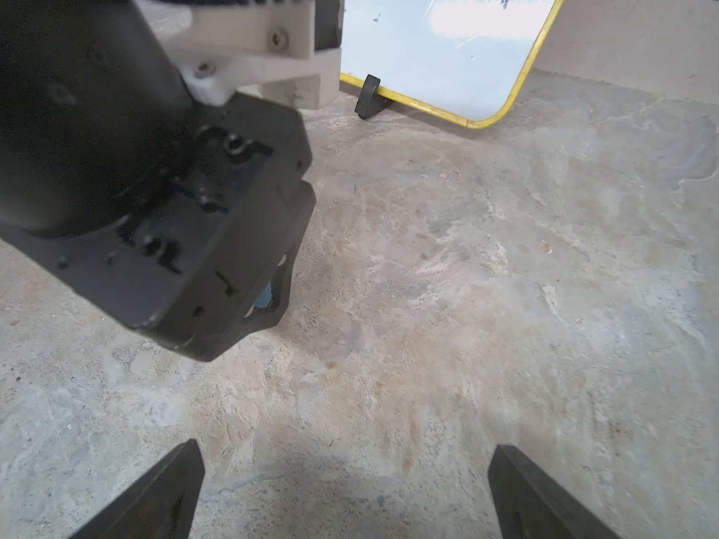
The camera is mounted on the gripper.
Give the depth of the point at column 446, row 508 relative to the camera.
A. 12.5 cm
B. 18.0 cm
A
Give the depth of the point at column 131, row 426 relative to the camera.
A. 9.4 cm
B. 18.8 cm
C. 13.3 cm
C
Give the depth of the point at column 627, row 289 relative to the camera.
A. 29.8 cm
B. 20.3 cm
B
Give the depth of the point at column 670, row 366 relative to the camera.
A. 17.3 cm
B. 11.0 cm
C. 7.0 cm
A
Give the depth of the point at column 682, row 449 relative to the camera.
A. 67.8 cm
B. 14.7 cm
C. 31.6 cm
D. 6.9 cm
B
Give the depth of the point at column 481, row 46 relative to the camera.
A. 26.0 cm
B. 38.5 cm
A
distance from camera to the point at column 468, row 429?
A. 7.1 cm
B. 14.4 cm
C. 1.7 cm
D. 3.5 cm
B
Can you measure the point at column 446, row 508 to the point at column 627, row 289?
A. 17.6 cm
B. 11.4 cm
A
